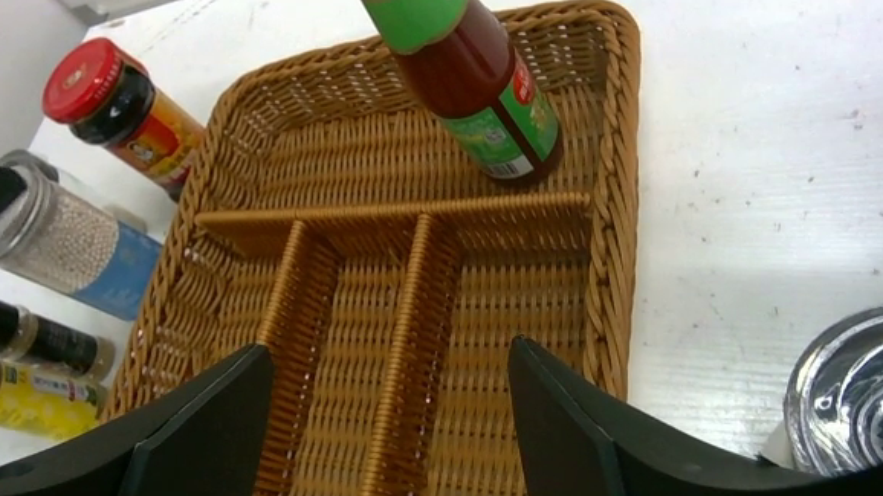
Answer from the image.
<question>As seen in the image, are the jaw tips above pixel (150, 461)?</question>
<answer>yes</answer>
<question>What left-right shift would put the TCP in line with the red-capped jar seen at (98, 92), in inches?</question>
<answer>7.5 in left</answer>
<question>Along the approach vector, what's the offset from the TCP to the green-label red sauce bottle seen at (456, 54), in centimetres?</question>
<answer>16.0 cm</answer>
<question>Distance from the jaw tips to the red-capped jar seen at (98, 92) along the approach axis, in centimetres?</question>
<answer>25.5 cm</answer>
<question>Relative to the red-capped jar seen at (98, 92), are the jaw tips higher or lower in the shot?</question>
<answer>lower</answer>
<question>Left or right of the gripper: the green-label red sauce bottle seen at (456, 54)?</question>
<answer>right</answer>
